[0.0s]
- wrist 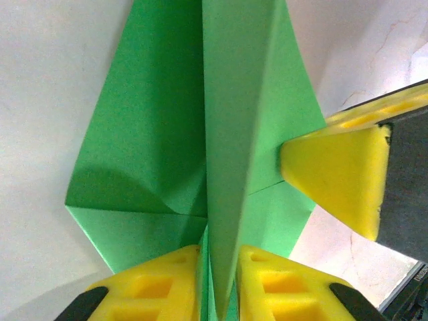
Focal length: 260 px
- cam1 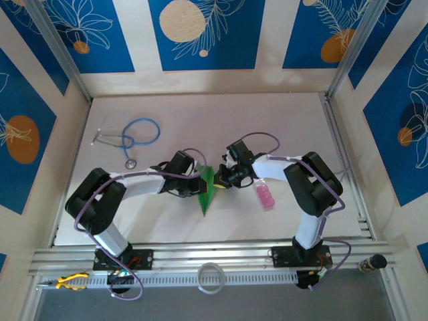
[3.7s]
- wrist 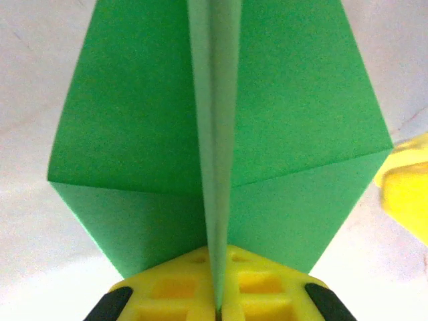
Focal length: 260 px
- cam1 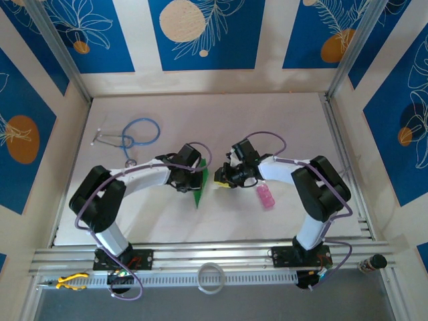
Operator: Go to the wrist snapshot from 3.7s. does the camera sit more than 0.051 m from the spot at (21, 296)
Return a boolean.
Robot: True
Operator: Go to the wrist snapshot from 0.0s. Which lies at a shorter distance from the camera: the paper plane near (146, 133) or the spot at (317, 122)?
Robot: The paper plane near (146, 133).
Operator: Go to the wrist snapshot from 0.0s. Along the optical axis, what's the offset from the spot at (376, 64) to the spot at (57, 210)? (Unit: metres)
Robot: Around -0.083 m.
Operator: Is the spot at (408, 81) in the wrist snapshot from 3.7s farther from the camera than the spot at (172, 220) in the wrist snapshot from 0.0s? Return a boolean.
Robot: True
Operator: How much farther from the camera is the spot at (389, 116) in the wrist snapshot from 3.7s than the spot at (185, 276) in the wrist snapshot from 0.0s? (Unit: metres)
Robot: 0.066 m.
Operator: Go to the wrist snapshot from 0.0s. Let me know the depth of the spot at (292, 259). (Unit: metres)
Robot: Around 0.153 m.
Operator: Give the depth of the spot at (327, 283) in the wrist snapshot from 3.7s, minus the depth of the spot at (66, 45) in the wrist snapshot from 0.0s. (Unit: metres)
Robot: 0.085 m.
